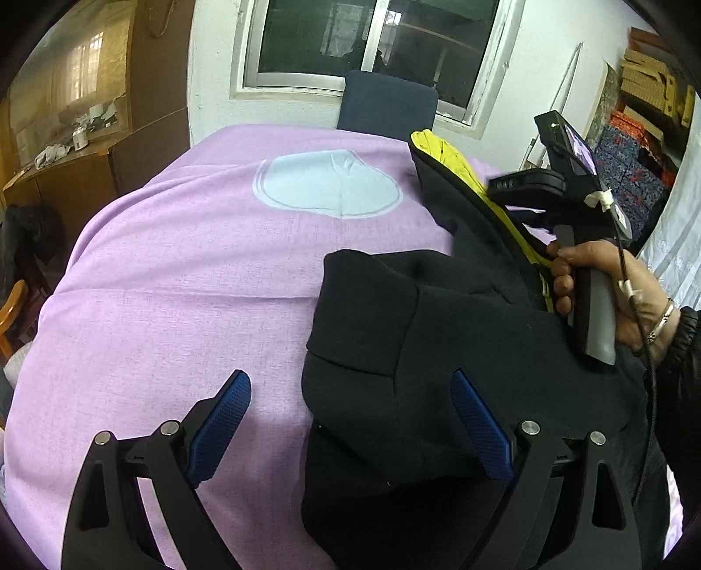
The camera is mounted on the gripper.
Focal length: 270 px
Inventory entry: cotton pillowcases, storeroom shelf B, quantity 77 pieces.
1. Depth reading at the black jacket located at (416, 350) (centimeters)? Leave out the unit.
12.4
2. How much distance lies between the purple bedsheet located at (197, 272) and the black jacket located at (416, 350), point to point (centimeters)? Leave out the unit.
14.5
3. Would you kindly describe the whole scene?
A black garment with some bright yellow material lies on a surface covered in light purple fabric, and a hand at the right holds a dark handheld device with a cable. Two gripper jaws with blue pads reach in from the bottom. Behind are a window, a wooden cabinet on the left and piled items on the right.
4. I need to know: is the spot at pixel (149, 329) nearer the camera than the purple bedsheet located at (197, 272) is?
yes
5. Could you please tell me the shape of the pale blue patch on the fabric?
Rounded, roughly oval
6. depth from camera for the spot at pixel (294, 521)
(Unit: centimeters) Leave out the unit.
8.6
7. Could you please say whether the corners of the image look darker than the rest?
Yes, the corners are darkened by a black rounded border.
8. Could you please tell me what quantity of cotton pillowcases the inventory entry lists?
The entry lists 77 pieces.
